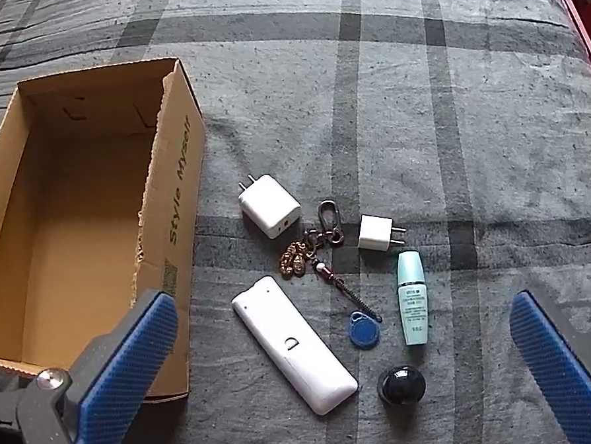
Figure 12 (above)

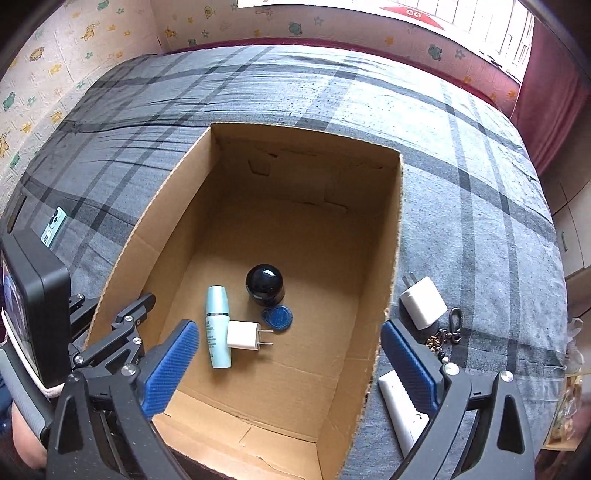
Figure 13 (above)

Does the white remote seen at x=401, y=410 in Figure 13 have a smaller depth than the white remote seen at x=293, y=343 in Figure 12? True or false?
true
